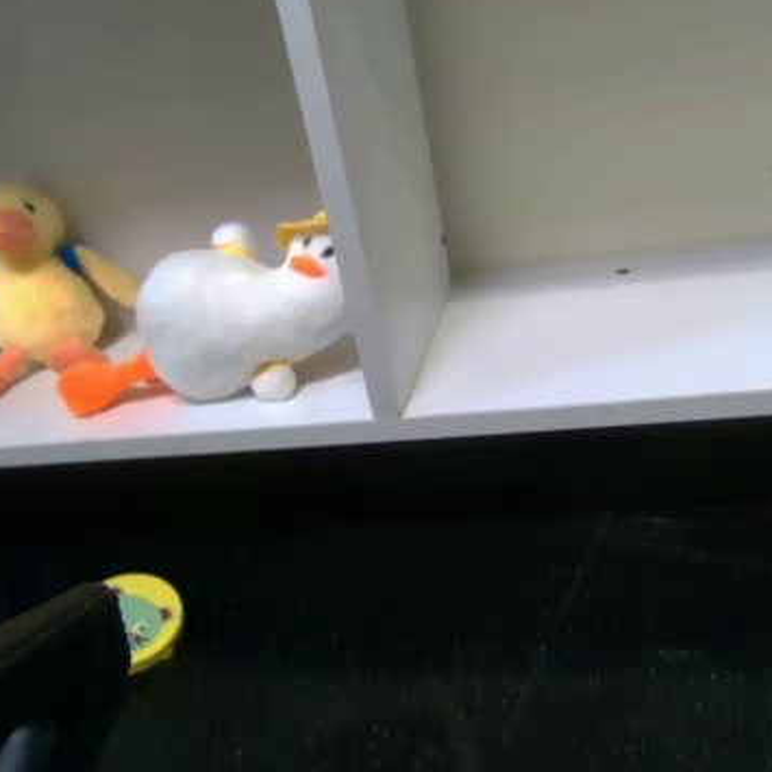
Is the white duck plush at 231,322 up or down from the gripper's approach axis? down
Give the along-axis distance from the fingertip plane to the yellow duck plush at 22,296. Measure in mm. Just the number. 320
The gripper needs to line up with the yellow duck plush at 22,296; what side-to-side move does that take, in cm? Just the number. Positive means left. 27.0
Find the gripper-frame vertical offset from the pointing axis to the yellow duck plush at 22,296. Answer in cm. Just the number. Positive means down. 7.9
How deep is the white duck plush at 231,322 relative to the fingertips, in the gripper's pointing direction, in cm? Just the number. 24.2
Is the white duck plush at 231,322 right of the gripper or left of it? left
